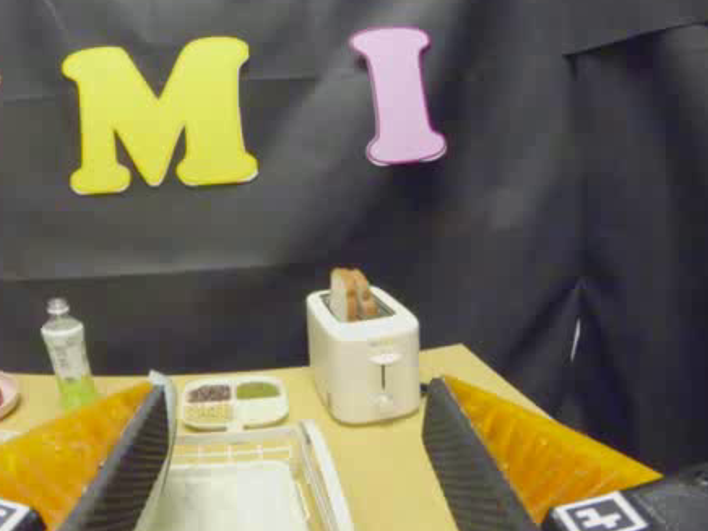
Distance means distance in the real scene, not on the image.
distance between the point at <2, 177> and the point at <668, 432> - 53.5in
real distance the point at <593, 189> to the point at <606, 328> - 13.7in
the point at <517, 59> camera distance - 39.8in
